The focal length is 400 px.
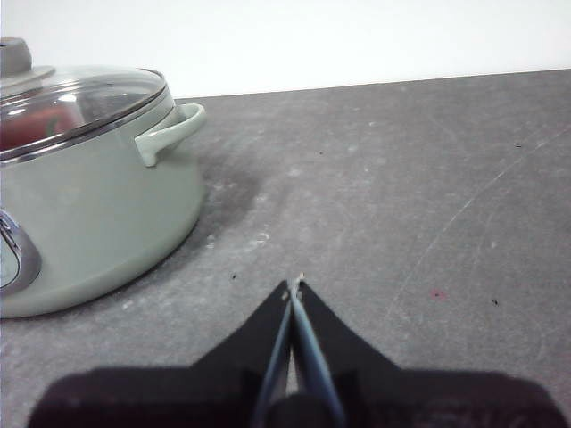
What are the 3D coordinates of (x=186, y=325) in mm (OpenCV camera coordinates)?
(-79, 84, 297)

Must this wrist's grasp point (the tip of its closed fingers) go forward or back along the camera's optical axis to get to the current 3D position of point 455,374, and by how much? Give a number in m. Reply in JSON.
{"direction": "back", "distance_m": 0.076}

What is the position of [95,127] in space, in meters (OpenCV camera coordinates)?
(-0.135, -0.058, 0.278)

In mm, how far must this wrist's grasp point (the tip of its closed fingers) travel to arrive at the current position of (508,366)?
172

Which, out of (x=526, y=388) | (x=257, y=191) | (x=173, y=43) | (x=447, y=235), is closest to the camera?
(x=526, y=388)

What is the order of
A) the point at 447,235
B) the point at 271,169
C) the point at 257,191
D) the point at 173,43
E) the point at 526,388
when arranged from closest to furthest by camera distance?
the point at 526,388
the point at 447,235
the point at 257,191
the point at 271,169
the point at 173,43

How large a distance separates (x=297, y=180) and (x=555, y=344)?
0.295 meters

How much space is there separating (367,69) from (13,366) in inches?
26.21

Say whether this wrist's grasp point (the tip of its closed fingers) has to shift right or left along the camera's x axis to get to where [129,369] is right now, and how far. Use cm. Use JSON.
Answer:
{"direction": "left", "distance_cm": 2.3}

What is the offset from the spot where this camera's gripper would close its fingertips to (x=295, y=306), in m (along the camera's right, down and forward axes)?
(0.001, 0.000, -0.025)

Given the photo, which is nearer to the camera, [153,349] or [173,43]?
[153,349]

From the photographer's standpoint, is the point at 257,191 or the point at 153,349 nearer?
the point at 153,349

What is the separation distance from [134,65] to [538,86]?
0.741 m

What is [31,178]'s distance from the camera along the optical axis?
0.845 feet

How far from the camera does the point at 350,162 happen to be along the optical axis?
483 millimetres

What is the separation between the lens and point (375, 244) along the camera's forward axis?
1.129 ft

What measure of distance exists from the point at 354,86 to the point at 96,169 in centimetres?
55.4

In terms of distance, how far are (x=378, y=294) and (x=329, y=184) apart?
0.584ft

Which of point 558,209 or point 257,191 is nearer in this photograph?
point 558,209

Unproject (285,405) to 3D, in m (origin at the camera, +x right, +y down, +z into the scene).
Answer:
(-0.001, 0.040, 0.084)

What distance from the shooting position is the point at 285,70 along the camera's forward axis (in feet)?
2.515

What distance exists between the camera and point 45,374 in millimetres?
277

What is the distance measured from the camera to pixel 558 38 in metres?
0.631

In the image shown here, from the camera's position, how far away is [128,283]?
347 mm

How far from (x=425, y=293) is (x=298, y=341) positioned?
205 mm

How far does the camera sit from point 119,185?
29.4 cm

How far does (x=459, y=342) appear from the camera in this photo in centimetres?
25.1
